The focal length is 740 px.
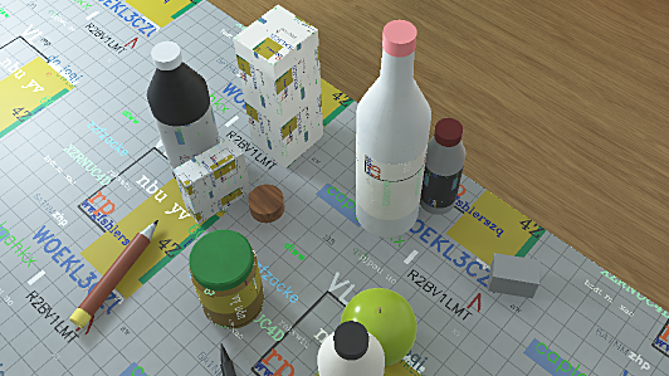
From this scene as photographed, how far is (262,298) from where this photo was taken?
81.1 centimetres

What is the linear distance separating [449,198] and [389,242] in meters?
0.09

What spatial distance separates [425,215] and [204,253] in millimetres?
282

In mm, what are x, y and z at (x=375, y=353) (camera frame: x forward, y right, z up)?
(657, 36, -146)

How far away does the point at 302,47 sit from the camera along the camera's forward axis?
79.5 centimetres

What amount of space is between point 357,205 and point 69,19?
548 mm

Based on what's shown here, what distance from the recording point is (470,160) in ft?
5.73

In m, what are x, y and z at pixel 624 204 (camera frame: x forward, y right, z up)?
(1.671, 0.661, -0.037)

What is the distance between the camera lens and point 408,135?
0.72 m

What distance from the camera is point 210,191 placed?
0.86m

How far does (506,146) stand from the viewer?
1766 millimetres

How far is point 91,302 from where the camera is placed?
0.82 meters

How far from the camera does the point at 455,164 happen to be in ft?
2.65

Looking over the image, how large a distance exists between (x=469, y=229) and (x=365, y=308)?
19.7 cm

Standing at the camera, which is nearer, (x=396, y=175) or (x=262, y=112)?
(x=396, y=175)

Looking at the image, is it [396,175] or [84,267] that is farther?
[84,267]

